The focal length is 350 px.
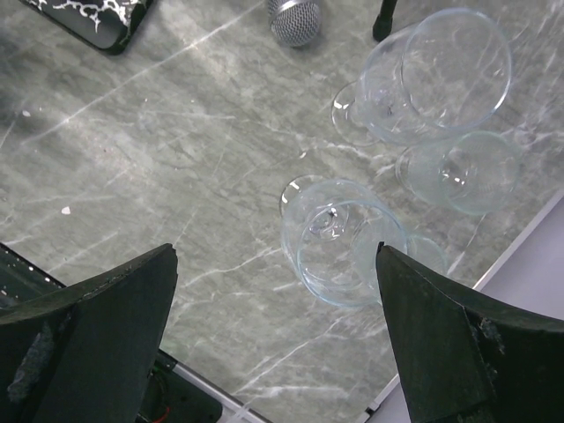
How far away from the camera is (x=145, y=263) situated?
0.388 ft

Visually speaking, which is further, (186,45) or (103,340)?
(186,45)

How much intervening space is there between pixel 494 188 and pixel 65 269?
491mm

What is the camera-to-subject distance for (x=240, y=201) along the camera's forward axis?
383 mm

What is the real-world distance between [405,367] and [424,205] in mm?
313

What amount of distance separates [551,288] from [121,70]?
1.703ft

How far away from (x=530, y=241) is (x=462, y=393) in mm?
435

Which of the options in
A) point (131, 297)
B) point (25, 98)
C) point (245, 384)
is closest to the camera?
point (131, 297)

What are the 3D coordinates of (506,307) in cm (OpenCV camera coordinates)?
(5.1, 2.3, 8.1)

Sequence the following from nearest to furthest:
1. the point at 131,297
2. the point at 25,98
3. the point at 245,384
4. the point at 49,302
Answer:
the point at 49,302
the point at 131,297
the point at 25,98
the point at 245,384

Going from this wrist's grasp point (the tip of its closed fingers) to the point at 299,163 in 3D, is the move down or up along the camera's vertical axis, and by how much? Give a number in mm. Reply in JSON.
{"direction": "up", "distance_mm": 69}

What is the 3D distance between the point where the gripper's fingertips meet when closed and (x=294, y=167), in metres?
0.24

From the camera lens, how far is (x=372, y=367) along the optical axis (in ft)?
1.39

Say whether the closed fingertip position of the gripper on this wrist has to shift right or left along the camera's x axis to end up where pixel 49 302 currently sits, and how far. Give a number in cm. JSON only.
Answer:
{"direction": "left", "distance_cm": 5.3}

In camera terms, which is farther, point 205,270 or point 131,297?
point 205,270

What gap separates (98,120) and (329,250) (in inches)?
11.26

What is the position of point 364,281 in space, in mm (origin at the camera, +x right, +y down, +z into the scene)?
(89, 84, 405)

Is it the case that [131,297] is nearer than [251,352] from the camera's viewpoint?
Yes

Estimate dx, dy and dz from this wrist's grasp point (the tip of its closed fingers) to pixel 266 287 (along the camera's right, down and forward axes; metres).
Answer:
(-0.020, 0.072, 0.251)

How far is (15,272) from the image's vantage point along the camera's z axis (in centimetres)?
38.1

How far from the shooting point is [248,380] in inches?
16.44

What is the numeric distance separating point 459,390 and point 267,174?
12.61 inches

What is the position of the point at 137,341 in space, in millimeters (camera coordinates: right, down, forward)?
(-48, 42, 110)

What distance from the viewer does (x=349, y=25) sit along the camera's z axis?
361 mm

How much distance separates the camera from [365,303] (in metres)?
0.41

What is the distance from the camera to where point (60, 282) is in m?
0.39

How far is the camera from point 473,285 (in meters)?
0.41
